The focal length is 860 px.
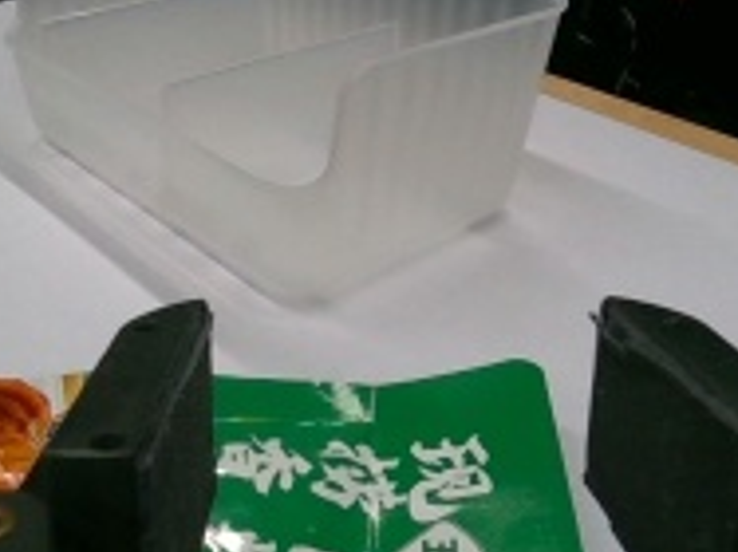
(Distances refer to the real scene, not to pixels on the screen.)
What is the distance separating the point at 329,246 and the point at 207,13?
0.193 meters

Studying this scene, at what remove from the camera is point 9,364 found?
0.283 metres

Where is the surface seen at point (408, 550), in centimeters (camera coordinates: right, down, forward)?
(1.0, 6.8, 21.2)

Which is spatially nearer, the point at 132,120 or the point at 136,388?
the point at 136,388

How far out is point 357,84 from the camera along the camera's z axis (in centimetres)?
26.0

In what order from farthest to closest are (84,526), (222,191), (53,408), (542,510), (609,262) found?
1. (609,262)
2. (222,191)
3. (53,408)
4. (542,510)
5. (84,526)

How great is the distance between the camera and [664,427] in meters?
0.085

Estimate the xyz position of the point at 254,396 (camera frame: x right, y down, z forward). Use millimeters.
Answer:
(-34, 36, 254)

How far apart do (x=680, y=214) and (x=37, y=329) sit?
0.273 metres

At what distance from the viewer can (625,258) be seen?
0.353 meters

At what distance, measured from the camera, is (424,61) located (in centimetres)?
27.8

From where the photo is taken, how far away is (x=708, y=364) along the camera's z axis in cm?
8.4

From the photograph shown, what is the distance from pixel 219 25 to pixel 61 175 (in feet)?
0.371

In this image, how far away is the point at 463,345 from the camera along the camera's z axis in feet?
0.987

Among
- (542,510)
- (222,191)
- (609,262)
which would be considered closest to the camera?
(542,510)

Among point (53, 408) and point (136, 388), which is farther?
point (53, 408)

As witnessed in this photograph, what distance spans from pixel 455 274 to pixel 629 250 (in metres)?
0.077

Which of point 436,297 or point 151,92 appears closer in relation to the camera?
point 436,297

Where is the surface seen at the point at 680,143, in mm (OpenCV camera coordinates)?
(172, -73, 485)

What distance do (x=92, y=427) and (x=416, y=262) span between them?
274 mm

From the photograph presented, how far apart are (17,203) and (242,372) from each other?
0.158 meters

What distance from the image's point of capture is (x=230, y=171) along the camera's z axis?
0.296 metres

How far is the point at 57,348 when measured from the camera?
291mm
